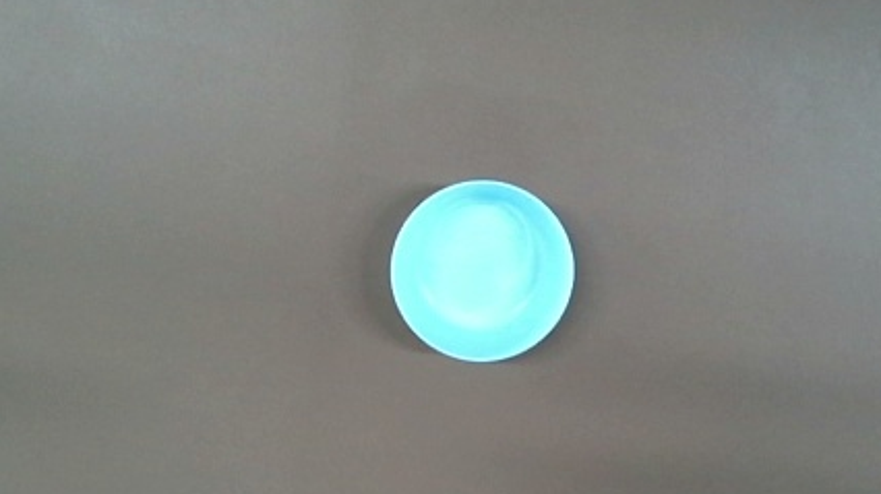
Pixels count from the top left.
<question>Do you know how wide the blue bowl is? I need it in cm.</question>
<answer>12.0 centimeters</answer>
